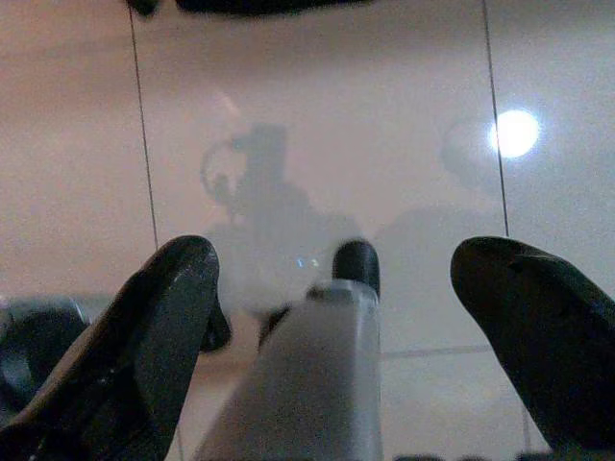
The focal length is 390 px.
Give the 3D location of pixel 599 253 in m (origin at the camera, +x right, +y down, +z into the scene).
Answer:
(0.417, 0.038, 0.549)

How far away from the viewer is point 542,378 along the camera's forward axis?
2.91 inches

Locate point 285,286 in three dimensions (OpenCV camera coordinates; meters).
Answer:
(-0.034, 0.096, 0.618)

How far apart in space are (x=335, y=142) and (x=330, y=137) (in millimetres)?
12

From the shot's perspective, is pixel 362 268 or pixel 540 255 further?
pixel 362 268

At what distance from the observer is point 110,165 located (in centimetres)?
64.9

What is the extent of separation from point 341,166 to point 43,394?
0.56m

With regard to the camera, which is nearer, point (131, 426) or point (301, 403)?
point (131, 426)

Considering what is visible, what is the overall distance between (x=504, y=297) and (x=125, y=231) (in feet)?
2.17

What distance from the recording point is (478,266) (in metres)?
0.09

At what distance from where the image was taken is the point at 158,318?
0.223 feet

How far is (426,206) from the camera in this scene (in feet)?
1.90

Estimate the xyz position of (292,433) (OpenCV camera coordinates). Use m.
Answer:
(-0.005, 0.067, 0.125)

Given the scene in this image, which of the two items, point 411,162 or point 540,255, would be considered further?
point 411,162

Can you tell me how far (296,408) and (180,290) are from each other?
0.263ft

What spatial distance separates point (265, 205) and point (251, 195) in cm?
2.8

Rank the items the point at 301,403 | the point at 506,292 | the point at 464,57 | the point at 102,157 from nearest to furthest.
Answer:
the point at 506,292
the point at 301,403
the point at 464,57
the point at 102,157

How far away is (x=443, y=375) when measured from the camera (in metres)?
0.58

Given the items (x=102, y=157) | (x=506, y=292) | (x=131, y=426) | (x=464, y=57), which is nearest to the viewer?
(x=131, y=426)

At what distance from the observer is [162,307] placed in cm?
7.0

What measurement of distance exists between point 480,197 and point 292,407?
1.699 ft

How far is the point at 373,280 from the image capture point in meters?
0.58

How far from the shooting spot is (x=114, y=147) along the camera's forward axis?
647mm
